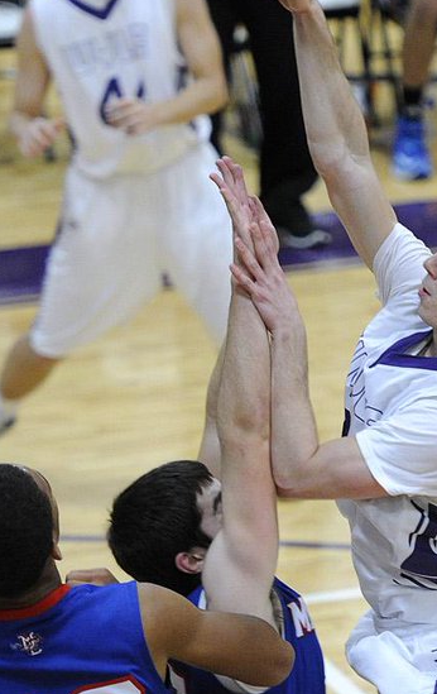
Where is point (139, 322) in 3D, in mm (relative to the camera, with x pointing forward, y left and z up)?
(17880, 333, 101)

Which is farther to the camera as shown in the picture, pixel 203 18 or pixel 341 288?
pixel 341 288

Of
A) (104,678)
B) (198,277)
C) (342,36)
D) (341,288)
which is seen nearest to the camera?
(104,678)

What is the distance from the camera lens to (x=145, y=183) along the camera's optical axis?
44.8ft

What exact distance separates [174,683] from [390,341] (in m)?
0.97

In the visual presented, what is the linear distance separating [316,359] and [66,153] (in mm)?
6540

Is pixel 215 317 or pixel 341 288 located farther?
pixel 341 288

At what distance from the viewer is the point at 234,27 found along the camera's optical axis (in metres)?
17.9

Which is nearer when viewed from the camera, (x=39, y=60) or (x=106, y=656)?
(x=106, y=656)

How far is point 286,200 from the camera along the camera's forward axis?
1855cm

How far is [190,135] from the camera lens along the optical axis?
1366cm

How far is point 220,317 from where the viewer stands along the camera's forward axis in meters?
13.6

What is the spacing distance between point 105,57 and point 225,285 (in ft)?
2.89

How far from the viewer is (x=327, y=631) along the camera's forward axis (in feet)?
40.2

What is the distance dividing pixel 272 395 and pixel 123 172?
6.85 meters

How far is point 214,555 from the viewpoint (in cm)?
653

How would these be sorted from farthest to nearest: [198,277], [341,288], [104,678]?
1. [341,288]
2. [198,277]
3. [104,678]

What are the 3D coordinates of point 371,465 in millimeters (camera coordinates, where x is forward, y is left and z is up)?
(6886, -250, -193)

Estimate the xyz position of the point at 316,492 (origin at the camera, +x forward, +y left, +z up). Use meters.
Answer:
(6.83, -0.16, -0.23)

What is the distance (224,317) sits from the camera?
13497 millimetres

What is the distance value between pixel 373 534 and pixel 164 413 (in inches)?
328

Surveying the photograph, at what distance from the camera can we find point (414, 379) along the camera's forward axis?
7202 millimetres

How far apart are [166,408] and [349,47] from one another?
33.5 ft
